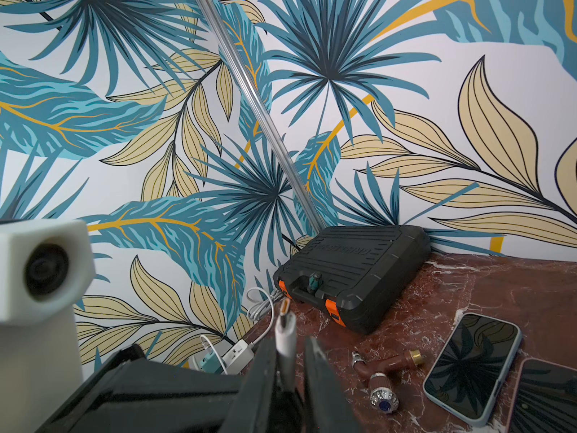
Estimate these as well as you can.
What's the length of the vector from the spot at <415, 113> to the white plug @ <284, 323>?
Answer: 52.3 centimeters
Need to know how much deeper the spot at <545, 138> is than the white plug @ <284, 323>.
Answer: 27.8 centimeters
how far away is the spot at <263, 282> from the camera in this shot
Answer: 81.2 centimeters
